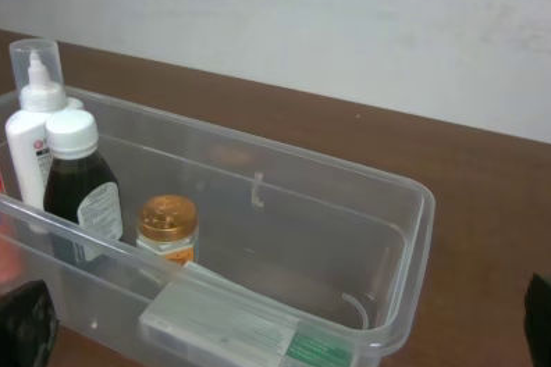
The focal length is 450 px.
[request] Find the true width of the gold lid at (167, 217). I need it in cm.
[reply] 4.0cm
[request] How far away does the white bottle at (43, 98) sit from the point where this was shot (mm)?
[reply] 312mm
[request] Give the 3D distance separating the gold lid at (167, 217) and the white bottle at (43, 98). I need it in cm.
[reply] 12.0cm
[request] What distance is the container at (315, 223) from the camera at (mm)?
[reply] 306mm
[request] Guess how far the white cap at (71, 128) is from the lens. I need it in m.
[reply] 0.280m
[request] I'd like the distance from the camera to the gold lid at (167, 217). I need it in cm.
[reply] 30.9cm
